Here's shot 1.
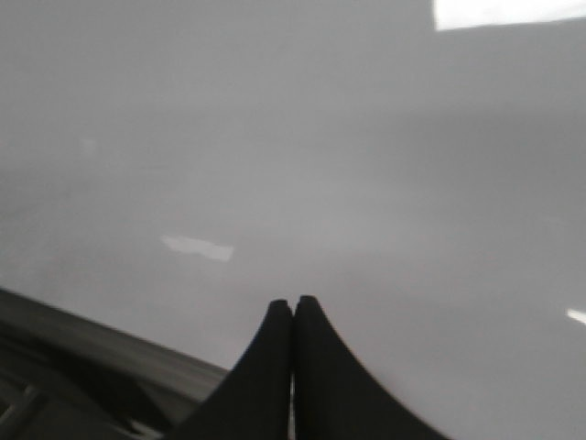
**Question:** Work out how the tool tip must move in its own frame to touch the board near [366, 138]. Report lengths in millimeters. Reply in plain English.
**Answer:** Travel 30mm right, 32mm up and 90mm forward.

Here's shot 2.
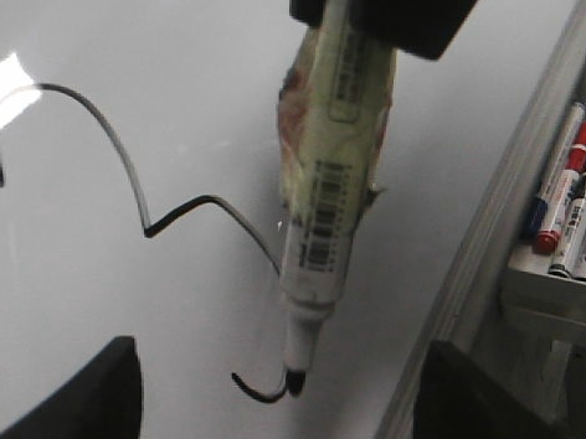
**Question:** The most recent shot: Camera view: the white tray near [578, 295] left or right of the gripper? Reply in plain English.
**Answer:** Going by the photo, right.

